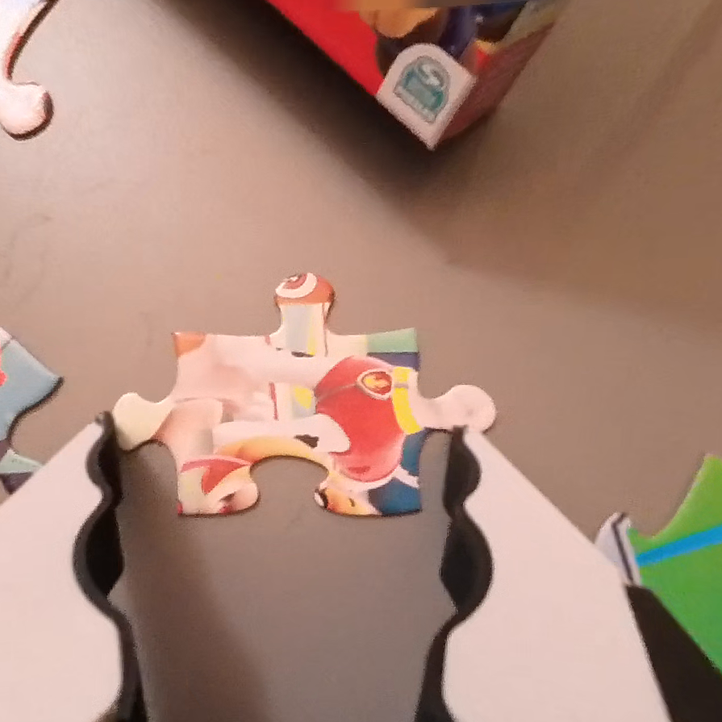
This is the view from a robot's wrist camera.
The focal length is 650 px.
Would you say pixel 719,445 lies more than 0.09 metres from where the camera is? Yes.
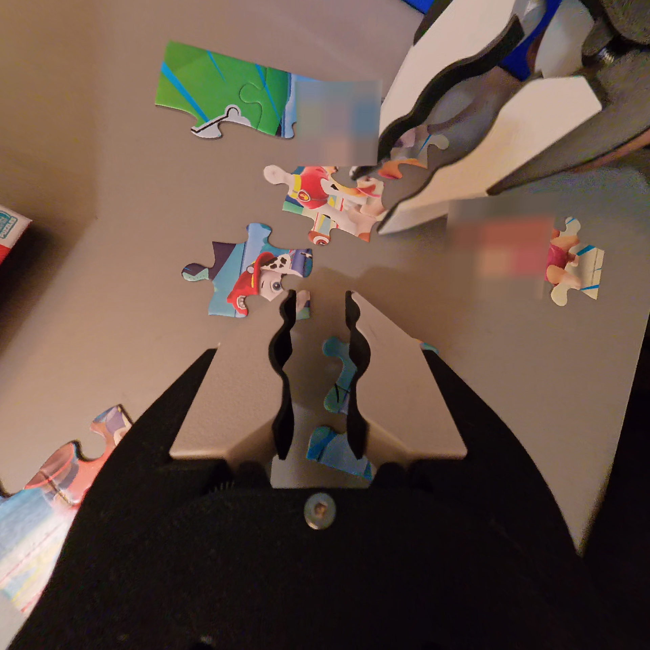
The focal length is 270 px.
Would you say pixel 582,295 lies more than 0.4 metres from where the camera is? No.
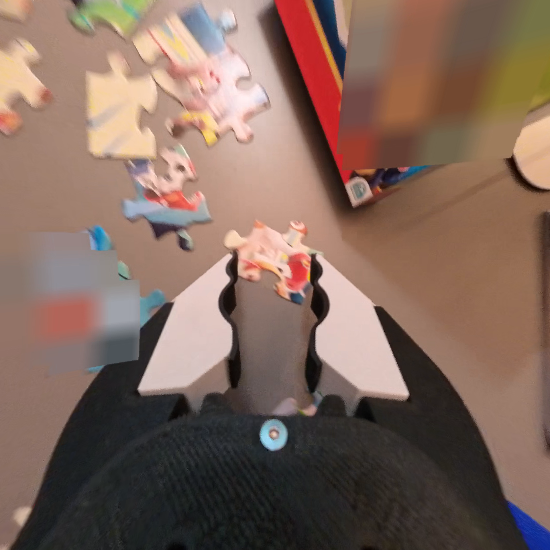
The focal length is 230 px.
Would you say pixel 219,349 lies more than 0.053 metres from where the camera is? Yes.
